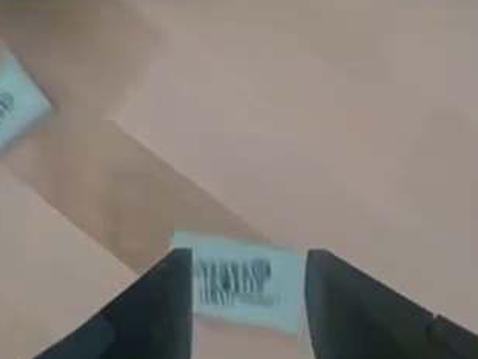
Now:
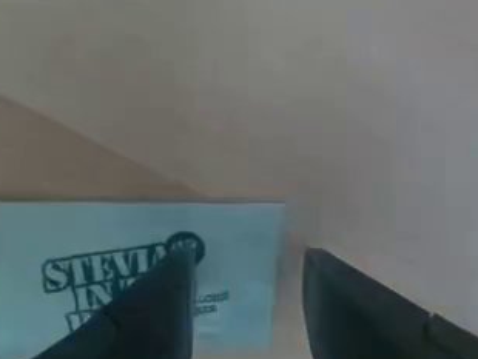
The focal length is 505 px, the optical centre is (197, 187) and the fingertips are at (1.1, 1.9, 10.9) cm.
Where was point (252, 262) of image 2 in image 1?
[292, 281]
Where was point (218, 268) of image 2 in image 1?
[275, 282]
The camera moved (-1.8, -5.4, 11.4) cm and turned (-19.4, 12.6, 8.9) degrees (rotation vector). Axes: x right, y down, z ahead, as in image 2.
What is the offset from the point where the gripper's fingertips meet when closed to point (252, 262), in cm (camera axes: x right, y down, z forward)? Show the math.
Same point in image 1: (292, 281)
Lens distortion: small
Without the rotation = (292, 281) rotated by (19.4, -12.6, -8.9) degrees = (179, 101)
Disparity in y = 101 - 262 = -161 px
Pixels from centre = 101 - 187 = -86 px
Depth = (focal length × move down - pixels from centre × move ahead) / disparity = (505 × (-5.4) - (-86) × 11.4) / (-161) = (-2727 - (-980.4)) / (-161) = -1746.6 / (-161) = 10.8 cm
Right of the camera = (x - centre x) × depth / focal length = (252 - 197) × 10.8 / 505 = 1.2 cm
Down from the camera = (y - centre y) × depth / focal length = (262 - 187) × 10.8 / 505 = 1.6 cm
From the fingertips = (right, down, depth) - fingertips = (1.2, 1.6, 10.8) - (1.1, 1.9, 10.9) = (0.1, -0.3, -0.1) cm
Between the fingers? yes
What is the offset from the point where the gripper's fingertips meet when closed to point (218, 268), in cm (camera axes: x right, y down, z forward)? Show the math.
Same point in image 1: (275, 282)
Lens distortion: small
Without the rotation = (275, 282) rotated by (19.4, -12.6, -8.9) degrees = (163, 105)
Disparity in y = 105 - 268 = -163 px
Pixels from centre = 105 - 187 = -82 px
Depth = (focal length × move down - pixels from centre × move ahead) / disparity = (505 × (-5.4) - (-82) × 11.4) / (-163) = (-2727 - (-934.8)) / (-163) = -1792.2 / (-163) = 11.0 cm
Right of the camera = (x - centre x) × depth / focal length = (218 - 197) × 11.0 / 505 = 0.5 cm
Down from the camera = (y - centre y) × depth / focal length = (268 - 187) × 11.0 / 505 = 1.8 cm
From the fingertips = (right, down, depth) - fingertips = (0.5, 1.8, 11.0) - (1.1, 1.9, 10.9) = (-0.6, -0.1, 0.1) cm
Between the fingers? yes
